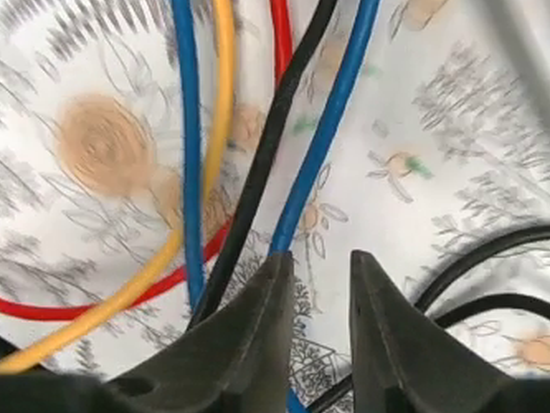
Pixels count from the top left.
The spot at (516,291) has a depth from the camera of 9.0in.
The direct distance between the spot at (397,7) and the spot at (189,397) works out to 6.4in.
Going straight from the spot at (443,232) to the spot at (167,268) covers 4.3in.
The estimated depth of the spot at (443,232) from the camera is 9.0in.
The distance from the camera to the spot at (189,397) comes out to 2.9in.
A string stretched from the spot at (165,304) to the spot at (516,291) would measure 5.5in.
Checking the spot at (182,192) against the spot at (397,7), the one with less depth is the spot at (397,7).
